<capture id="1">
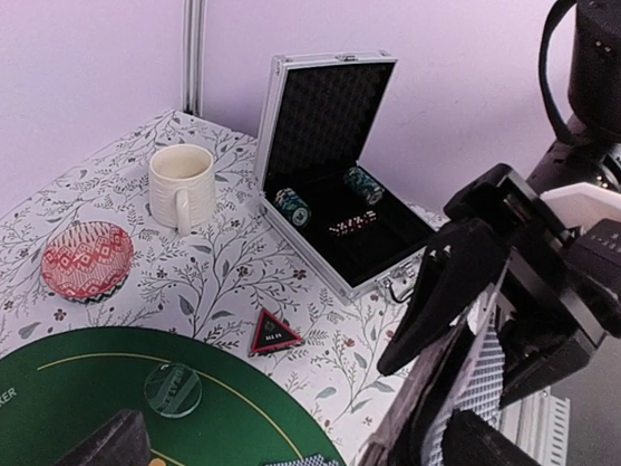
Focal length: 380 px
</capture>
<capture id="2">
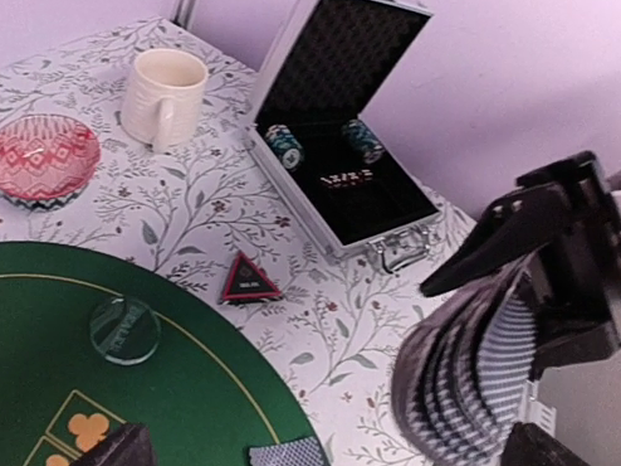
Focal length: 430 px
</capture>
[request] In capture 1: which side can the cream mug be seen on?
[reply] Left.
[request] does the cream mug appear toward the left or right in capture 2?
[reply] Left.
